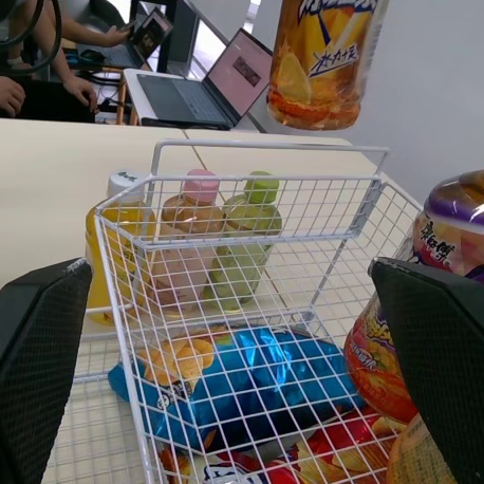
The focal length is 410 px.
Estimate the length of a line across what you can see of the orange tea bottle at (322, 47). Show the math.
Physical size ≈ 6.3 cm
Endpoints: (276, 40), (370, 56)
Size in the image = √((370 - 276)² + (56 - 40)²) = 95 px
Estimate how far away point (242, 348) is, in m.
0.30
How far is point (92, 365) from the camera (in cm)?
36.7
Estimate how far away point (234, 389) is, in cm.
27.9
